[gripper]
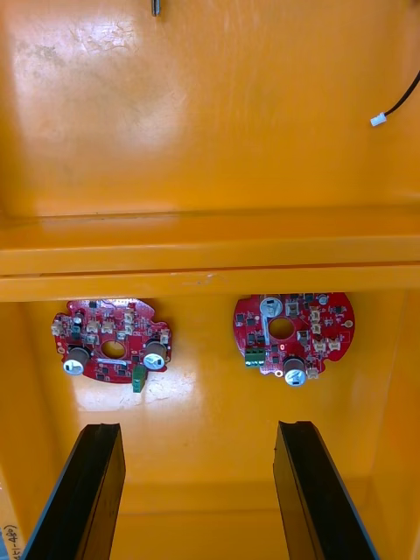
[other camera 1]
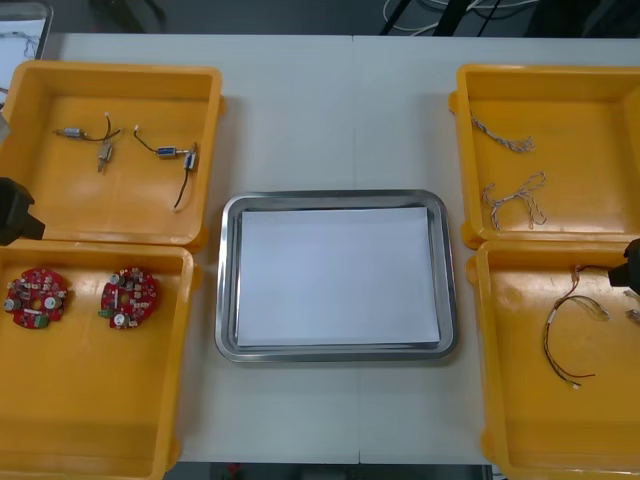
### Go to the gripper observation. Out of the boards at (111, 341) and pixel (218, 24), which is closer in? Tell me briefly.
Weighing the boards at (111, 341) against pixel (218, 24) for camera distance, the nearer is pixel (218, 24).

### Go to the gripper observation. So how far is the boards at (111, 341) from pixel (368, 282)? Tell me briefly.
distance from the boards at (111, 341) to pixel (368, 282) is roughly 19.2 centimeters

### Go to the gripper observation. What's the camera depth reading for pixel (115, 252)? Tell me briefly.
The distance from the camera to pixel (115, 252) is 18.7 centimeters.

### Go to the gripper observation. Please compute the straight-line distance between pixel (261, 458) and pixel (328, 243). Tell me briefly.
The estimated distance from pixel (328, 243) to pixel (261, 458) is 23.9 centimeters.

